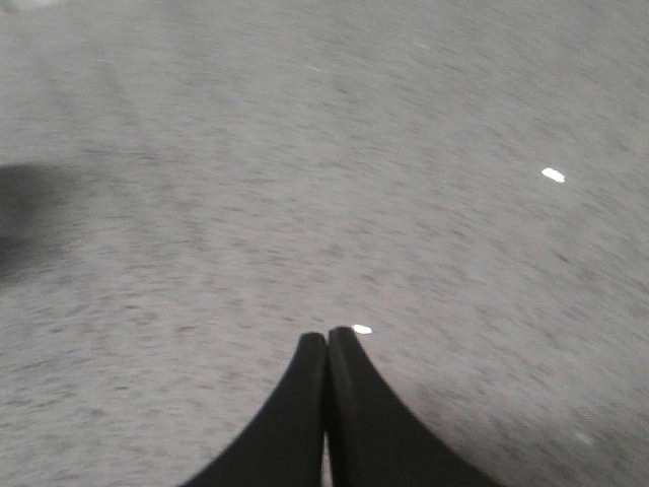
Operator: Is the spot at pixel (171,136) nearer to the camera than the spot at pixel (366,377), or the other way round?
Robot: spot at pixel (366,377)
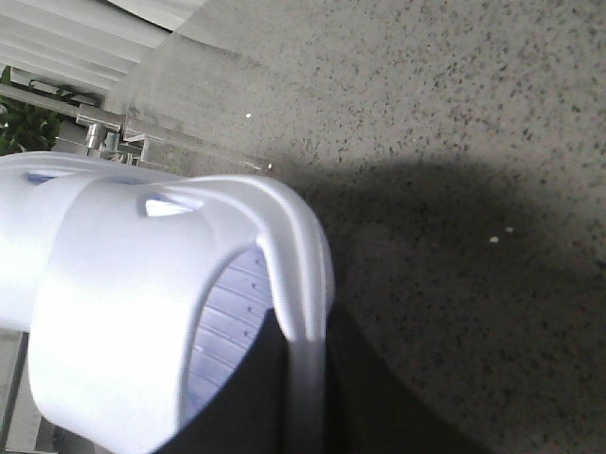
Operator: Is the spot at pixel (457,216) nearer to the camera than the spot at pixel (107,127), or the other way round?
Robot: spot at pixel (457,216)
